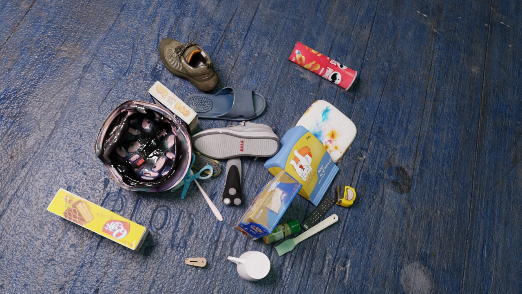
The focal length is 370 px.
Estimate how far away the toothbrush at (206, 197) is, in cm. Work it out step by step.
Edge pixels: (194, 179), (221, 221)
Physical size parallel to the image plane: about 14.4 cm
Size in pixels = sqrt((221 - 194)^2 + (221 - 179)^2) = 50 px
Distance = focal length * physical size / size in pixels = 370 * 14.4 / 50 = 106.6 cm
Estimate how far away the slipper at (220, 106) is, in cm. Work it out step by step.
Edge pixels: (184, 100), (265, 106)
Physical size parallel to the image plane: about 25.2 cm
Size in pixels = sqrt((265 - 184)^2 + (106 - 100)^2) = 81 px
Distance = focal length * physical size / size in pixels = 370 * 25.2 / 81 = 115.1 cm
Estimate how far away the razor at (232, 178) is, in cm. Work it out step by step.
Edge pixels: (235, 157), (233, 204)
Physical size parallel to the image plane: about 13.8 cm
Size in pixels = sqrt((235 - 233)^2 + (204 - 157)^2) = 47 px
Distance = focal length * physical size / size in pixels = 370 * 13.8 / 47 = 108.6 cm
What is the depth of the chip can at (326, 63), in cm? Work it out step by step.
Edge pixels: (293, 50), (354, 81)
Physical size parallel to the image plane: about 23.6 cm
Size in pixels = sqrt((354 - 293)^2 + (81 - 50)^2) = 68 px
Distance = focal length * physical size / size in pixels = 370 * 23.6 / 68 = 128.4 cm
